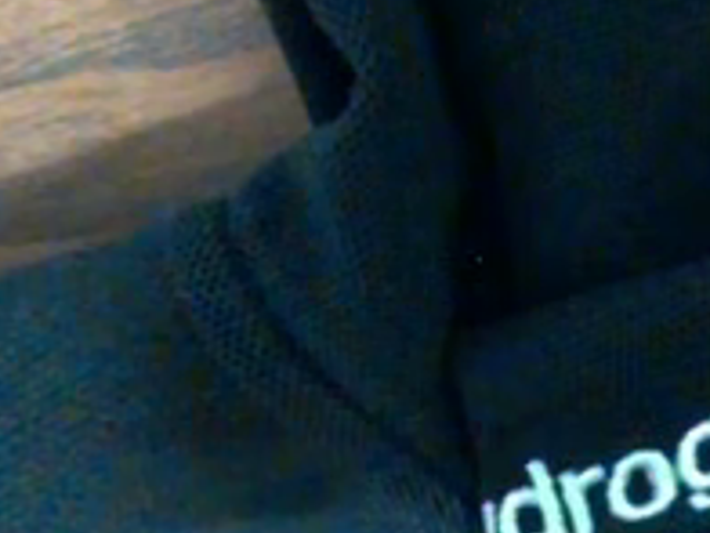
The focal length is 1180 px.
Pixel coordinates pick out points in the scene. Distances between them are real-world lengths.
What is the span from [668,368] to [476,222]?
2.5 centimetres

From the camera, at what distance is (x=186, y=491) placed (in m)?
0.12

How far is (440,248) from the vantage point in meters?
0.11

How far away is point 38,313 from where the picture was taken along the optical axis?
11.9 centimetres

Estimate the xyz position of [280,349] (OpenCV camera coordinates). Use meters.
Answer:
(-0.006, 0.008, 0.108)

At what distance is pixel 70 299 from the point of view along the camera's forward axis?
11.8cm

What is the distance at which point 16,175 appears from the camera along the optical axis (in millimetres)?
143

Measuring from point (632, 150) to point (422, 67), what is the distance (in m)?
0.02

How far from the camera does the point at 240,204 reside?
10.9 centimetres

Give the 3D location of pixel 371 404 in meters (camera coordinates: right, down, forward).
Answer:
(0.002, 0.013, 0.109)

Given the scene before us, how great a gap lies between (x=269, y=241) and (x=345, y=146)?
1.1cm

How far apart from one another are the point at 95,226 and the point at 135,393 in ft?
0.10

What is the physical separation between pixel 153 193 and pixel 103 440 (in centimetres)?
3.2

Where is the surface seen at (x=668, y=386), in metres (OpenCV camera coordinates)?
(0.028, 0.011, 0.102)

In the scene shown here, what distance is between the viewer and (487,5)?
11.7 cm

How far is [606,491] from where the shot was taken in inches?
3.99

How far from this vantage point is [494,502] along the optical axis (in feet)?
0.35
